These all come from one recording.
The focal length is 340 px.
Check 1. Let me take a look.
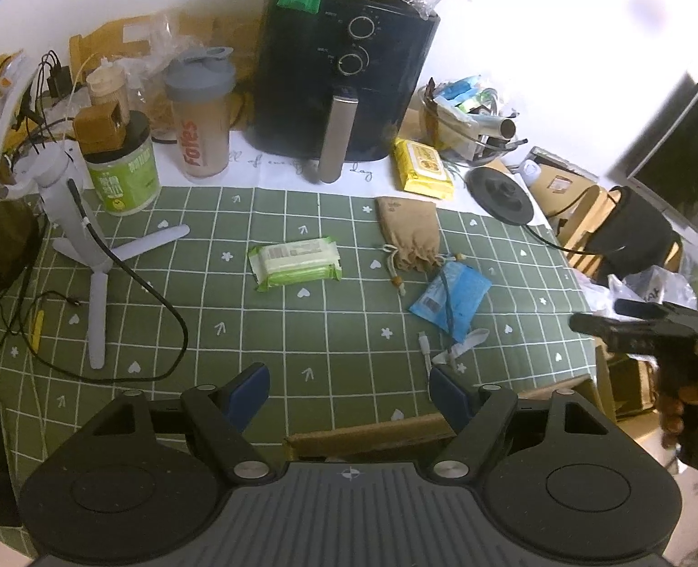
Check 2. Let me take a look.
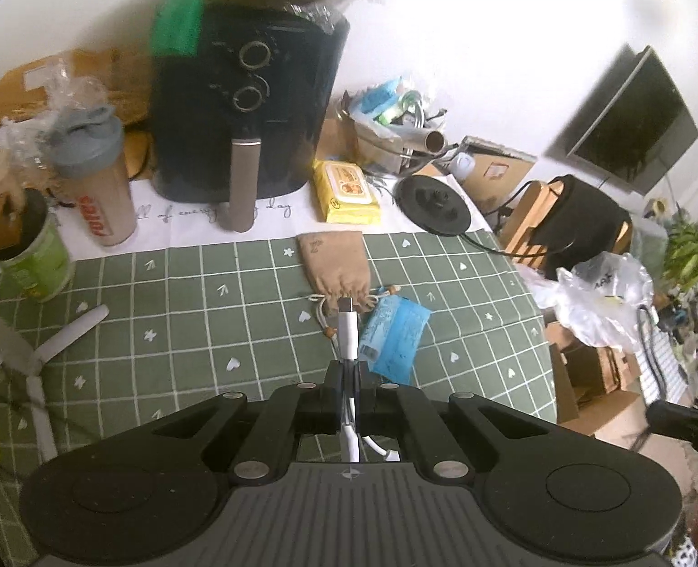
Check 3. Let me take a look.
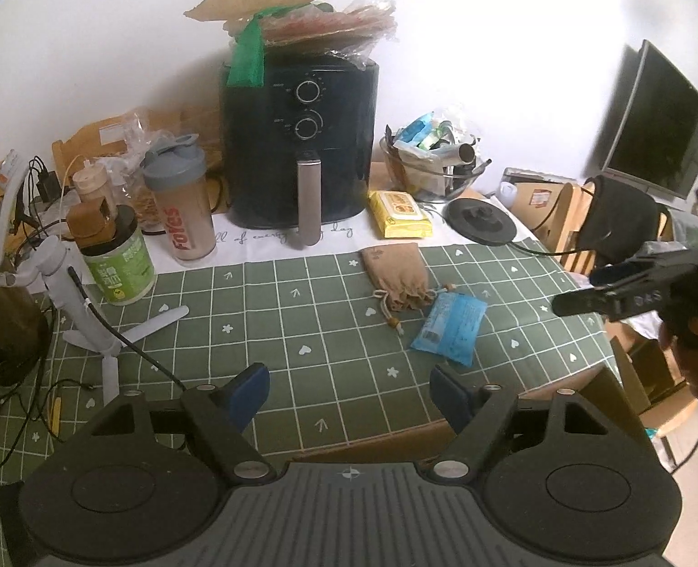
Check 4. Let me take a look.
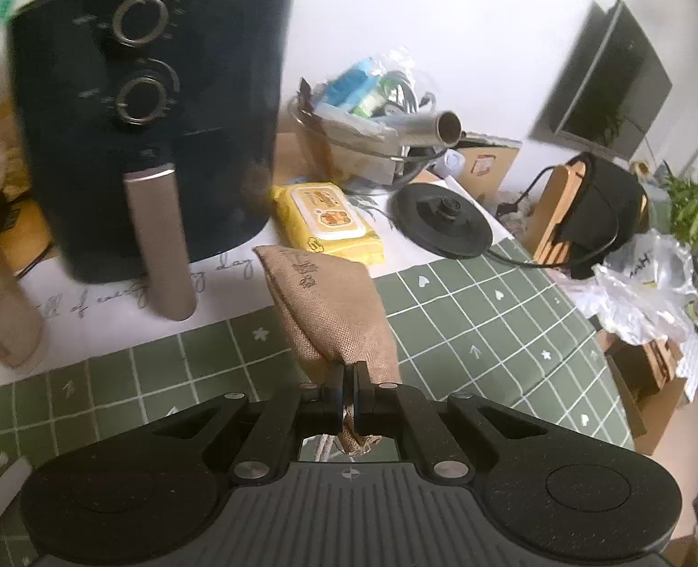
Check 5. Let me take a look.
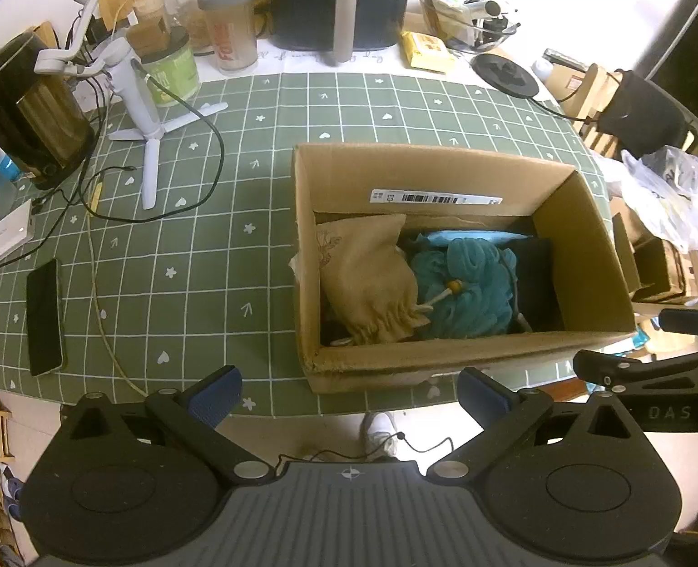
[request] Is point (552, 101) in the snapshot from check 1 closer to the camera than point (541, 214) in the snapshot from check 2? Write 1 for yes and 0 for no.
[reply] 0
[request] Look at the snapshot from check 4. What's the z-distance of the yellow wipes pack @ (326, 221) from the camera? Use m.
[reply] 0.350
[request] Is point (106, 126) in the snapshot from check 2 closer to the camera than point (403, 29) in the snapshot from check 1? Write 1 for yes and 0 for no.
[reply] 1
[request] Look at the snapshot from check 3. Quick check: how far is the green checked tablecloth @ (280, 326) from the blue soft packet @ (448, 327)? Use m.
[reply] 0.220
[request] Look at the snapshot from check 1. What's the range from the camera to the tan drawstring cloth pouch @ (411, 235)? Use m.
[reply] 0.461
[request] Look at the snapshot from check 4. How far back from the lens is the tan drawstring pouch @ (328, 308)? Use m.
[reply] 0.171
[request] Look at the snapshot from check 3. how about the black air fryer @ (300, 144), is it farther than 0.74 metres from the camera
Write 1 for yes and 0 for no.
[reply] 0
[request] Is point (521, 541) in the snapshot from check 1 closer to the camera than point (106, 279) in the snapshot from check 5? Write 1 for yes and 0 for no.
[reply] 1
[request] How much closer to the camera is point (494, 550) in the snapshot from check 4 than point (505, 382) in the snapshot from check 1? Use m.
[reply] 0.365
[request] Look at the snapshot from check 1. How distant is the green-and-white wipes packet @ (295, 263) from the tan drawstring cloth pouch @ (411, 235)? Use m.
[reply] 0.170
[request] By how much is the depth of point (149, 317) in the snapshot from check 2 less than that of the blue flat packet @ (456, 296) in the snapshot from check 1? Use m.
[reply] 0.078
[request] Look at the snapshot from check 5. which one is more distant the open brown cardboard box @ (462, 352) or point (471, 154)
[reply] point (471, 154)
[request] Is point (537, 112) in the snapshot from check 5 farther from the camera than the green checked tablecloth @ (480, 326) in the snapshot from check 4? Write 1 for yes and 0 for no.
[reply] 1
